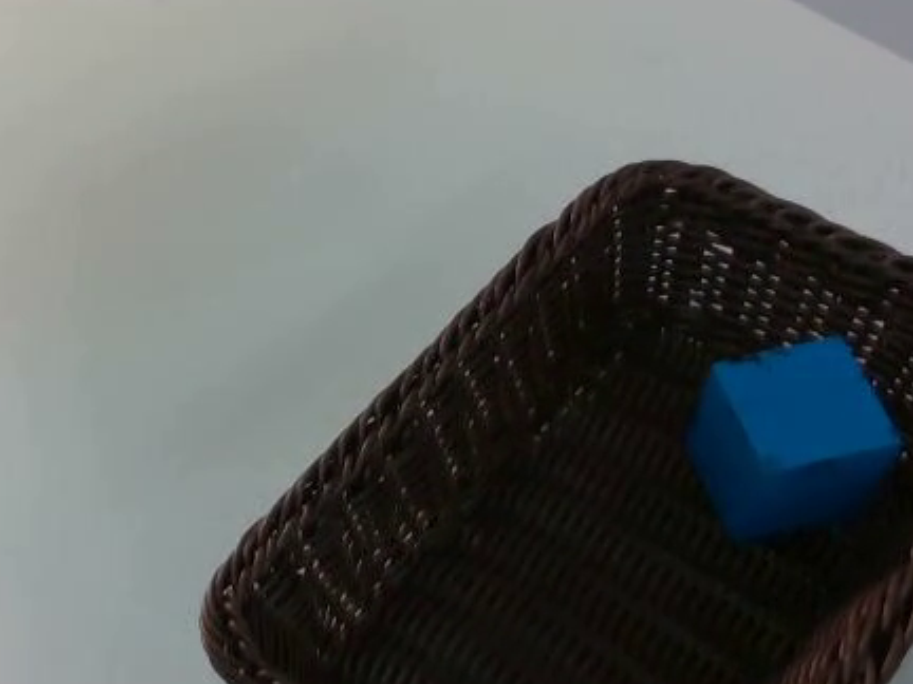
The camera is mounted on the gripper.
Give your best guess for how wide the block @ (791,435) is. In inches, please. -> 2.8
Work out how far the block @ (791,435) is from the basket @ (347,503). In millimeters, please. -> 157
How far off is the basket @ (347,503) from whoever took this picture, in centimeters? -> 46.1
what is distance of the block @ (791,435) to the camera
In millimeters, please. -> 453
